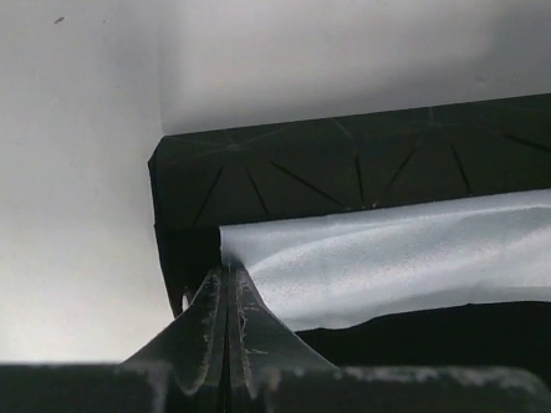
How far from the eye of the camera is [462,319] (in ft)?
0.587

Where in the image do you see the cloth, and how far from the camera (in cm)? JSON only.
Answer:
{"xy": [428, 263], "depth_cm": 16.9}

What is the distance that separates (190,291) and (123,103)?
6.1cm

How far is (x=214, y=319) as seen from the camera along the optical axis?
3.95 inches

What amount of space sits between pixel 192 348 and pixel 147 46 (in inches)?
3.68

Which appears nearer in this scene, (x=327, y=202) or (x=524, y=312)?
(x=327, y=202)

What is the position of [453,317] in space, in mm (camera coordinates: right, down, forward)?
(63, 40, 179)

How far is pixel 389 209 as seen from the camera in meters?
0.139

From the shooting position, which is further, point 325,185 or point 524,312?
point 524,312

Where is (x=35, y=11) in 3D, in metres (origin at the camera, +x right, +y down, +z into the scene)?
(-0.068, -0.055, 0.132)

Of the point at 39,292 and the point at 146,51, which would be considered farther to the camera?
the point at 39,292

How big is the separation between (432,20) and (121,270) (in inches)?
5.06

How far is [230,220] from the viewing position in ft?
0.434

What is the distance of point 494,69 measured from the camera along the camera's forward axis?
155mm

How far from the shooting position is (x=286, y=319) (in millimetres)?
167

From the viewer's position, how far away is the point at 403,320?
178mm

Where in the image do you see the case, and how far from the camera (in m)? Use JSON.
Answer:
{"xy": [353, 163], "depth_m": 0.134}

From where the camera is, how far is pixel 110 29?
0.136 meters

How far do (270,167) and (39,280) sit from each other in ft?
0.316
